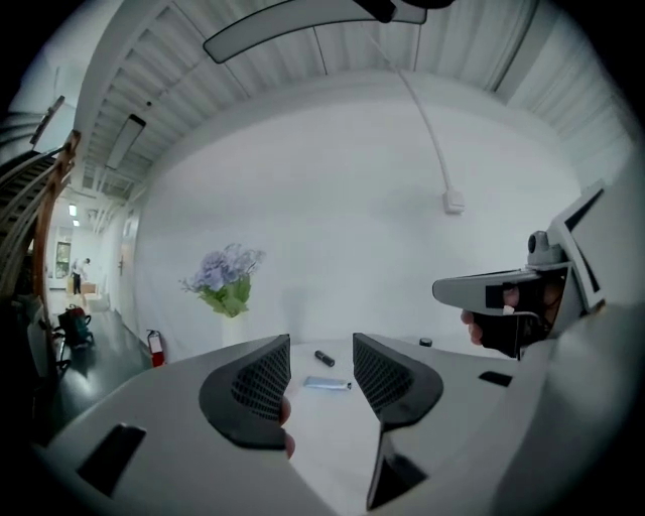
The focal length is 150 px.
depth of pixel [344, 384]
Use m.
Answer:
~0.297 m
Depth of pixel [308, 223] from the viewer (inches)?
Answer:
~26.3 in
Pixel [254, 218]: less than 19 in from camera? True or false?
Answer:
false
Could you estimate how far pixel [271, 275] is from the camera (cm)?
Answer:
~69.5 cm
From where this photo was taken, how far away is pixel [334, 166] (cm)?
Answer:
~65.5 cm
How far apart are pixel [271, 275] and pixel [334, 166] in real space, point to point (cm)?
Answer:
~59.6 cm
